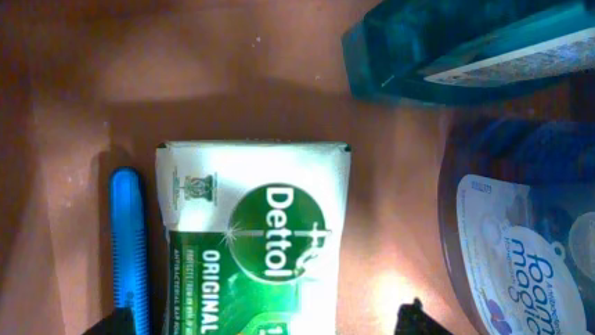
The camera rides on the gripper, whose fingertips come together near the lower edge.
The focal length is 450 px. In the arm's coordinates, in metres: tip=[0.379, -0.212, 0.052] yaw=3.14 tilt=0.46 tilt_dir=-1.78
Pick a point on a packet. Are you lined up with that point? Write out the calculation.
Packet: at (251, 194)
Where the gripper would land: (255, 293)
Offset right in the image: about -0.001 m
Offset up in the image: about 0.027 m
Image right, in the arm's axes = (cos(yaw), sin(yaw)) = (cos(3.14), sin(3.14)) = (-1.000, 0.002)
Image up, in the arm's axes = (-sin(yaw), cos(yaw)) = (-0.002, -1.000)
Move = offset right * image right + offset up * image up = -0.001 * (-1.000, 0.002) + 0.027 * (-0.002, -1.000) = (0.001, -0.027) m
Target = tip + move = (0.379, -0.212) + (0.001, -0.027) = (0.380, -0.239) m
Length of the move = sqrt(0.001^2 + (-0.027)^2) = 0.027 m
Lined up (within 0.02 m)? 0.027 >= 0.02, so no
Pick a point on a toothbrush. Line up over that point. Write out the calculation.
Toothbrush: at (125, 187)
Where the gripper would land: (255, 293)
Offset right in the image: about -0.039 m
Offset up in the image: about 0.028 m
Image right, in the arm's axes = (cos(yaw), sin(yaw)) = (cos(3.14), sin(3.14)) = (-1.000, 0.002)
Image up, in the arm's axes = (-sin(yaw), cos(yaw)) = (-0.002, -1.000)
Move = offset right * image right + offset up * image up = -0.039 * (-1.000, 0.002) + 0.028 * (-0.002, -1.000) = (0.039, -0.028) m
Target = tip + move = (0.379, -0.212) + (0.039, -0.028) = (0.418, -0.240) m
Length of the move = sqrt(0.039^2 + (-0.028)^2) = 0.048 m
Lined up before moving (within 0.02 m)? 0.048 >= 0.02, so no
